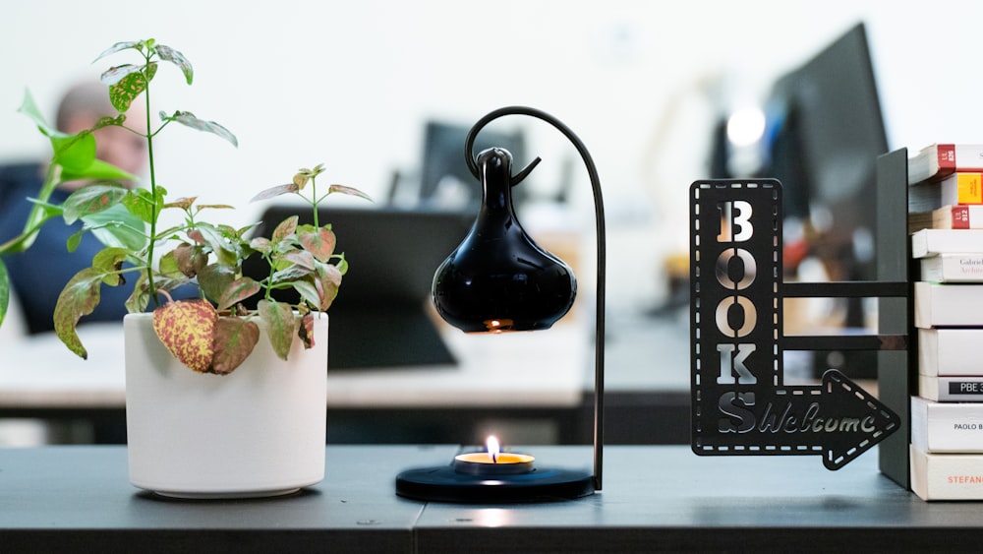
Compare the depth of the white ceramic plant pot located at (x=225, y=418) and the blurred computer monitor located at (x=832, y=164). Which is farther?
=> The blurred computer monitor.
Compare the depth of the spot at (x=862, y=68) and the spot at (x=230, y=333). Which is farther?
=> The spot at (x=862, y=68).
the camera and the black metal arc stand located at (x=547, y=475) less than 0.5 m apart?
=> No.
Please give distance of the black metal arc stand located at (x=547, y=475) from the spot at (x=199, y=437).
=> ~0.171 m.
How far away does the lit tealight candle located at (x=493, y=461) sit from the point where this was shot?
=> ~0.758 m.
